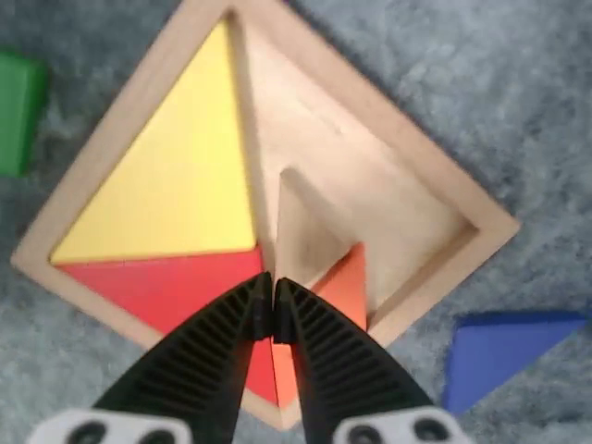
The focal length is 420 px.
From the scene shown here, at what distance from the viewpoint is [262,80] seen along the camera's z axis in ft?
0.41

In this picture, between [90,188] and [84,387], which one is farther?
[84,387]

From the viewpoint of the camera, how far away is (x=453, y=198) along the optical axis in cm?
13.7

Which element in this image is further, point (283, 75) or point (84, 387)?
point (84, 387)

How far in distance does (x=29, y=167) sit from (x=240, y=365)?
0.10 meters

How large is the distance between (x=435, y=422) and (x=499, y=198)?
90 mm

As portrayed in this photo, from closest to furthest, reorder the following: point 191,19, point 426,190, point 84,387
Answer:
point 191,19 < point 426,190 < point 84,387

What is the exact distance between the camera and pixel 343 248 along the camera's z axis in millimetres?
146

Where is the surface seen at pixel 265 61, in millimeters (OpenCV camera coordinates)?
(-12, -47, 123)

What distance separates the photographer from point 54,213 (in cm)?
13.5

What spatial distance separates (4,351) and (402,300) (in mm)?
157

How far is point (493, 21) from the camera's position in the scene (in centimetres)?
12.1

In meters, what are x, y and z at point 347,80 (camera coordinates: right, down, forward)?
(0.013, -0.042, 0.124)

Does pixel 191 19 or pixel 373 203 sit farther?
pixel 373 203

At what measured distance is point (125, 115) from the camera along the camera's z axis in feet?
0.41

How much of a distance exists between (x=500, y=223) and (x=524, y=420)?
100mm

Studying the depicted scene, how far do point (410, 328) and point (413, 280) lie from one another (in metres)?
0.02

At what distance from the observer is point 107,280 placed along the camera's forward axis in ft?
0.47

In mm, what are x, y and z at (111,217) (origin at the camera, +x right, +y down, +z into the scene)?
(-62, -1, 135)

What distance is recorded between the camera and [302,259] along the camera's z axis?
147 millimetres

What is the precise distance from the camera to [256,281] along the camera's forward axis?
121 mm

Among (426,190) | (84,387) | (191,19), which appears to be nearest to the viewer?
(191,19)

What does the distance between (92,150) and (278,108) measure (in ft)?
0.19
